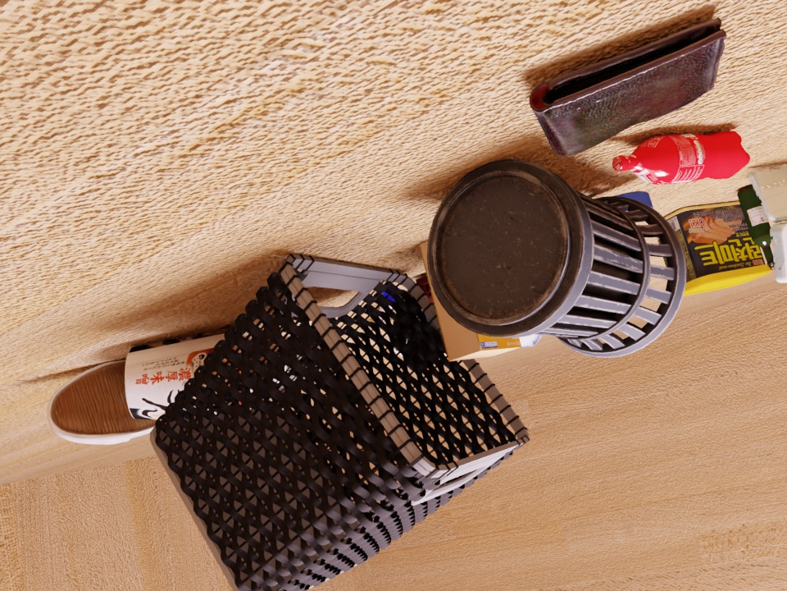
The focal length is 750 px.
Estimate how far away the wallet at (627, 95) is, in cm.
49.1
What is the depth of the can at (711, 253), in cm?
98.4
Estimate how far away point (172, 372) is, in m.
0.851
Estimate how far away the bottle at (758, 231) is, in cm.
91.5
